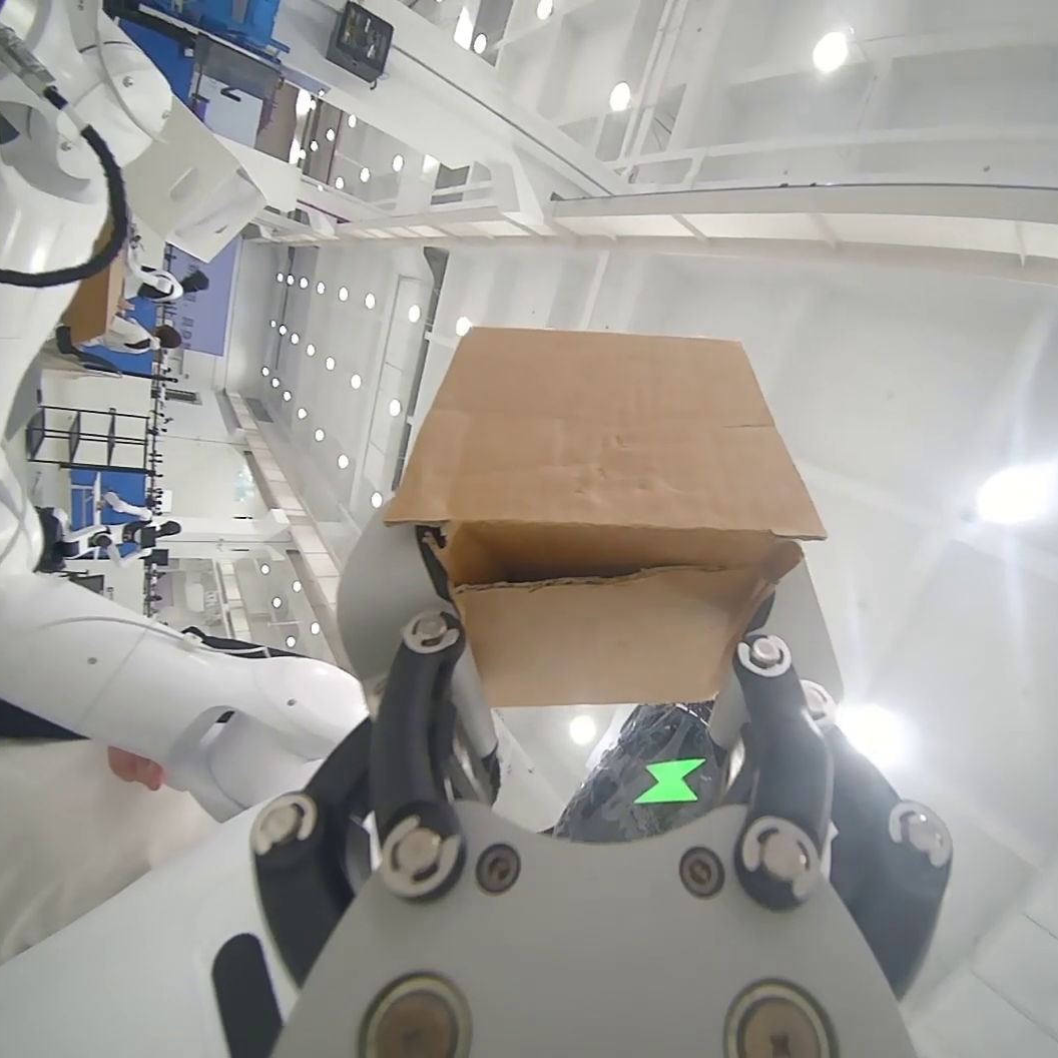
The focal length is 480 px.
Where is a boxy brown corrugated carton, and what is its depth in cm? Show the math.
Location: (618, 497)
Endpoints: (386, 514), (821, 527)
Span in pixels = sqrt((821 - 386)^2 + (527 - 514)^2) = 435 px
True span ≈ 8.6 cm
Distance from the camera = focal length * true span / span in pixels = 480 * 8.6 / 435 = 9.5 cm
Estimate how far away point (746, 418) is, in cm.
11.6
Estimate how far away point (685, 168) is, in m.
5.428
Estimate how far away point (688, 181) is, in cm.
536.5
